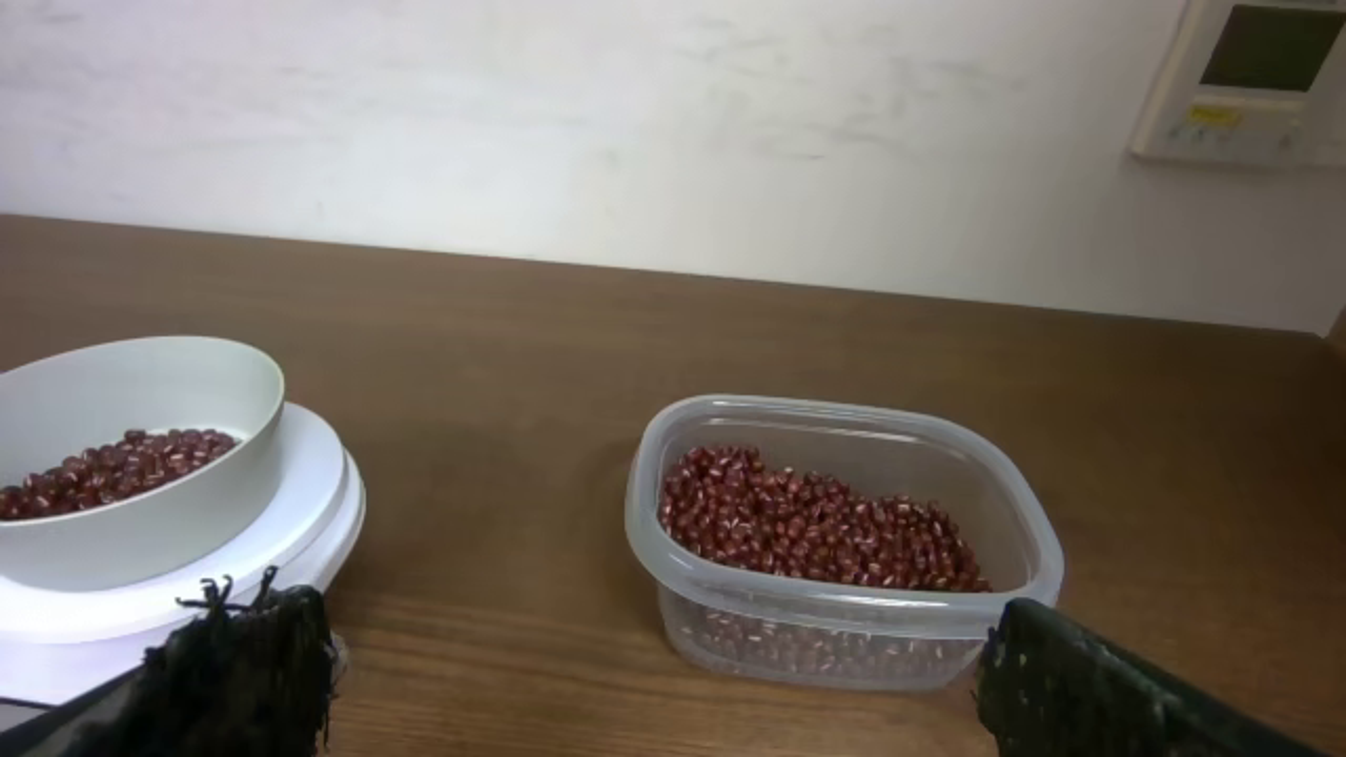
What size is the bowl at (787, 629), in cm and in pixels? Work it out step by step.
Physical span ≈ 15.7 cm
Edge pixels: (626, 524), (1063, 568)
Apparent span = √((1063 - 626)² + (568 - 524)²) = 439 px
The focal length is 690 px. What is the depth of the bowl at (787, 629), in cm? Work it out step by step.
Depth = focal length × physical span / apparent span = 690 × 15.7 / 439 = 24.7 cm
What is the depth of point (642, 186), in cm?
58.8
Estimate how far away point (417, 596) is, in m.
0.302
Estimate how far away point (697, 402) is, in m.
0.311
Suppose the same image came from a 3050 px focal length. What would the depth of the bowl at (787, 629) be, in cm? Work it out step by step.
Depth = focal length × physical span / apparent span = 3050 × 15.7 / 439 = 109.1 cm
